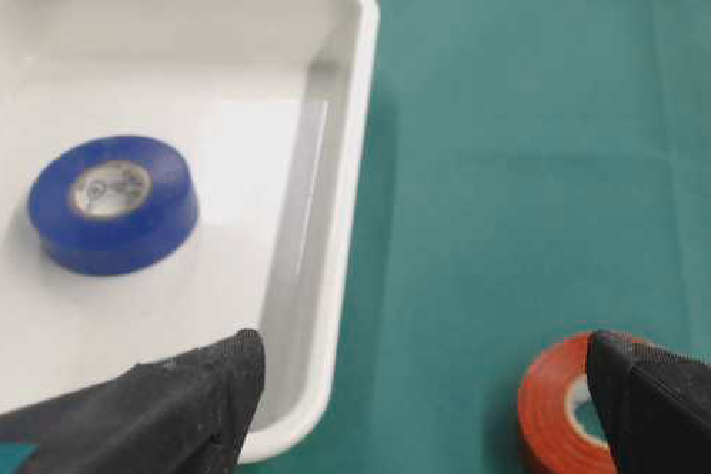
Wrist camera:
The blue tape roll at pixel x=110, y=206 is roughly 2.9 inches across.
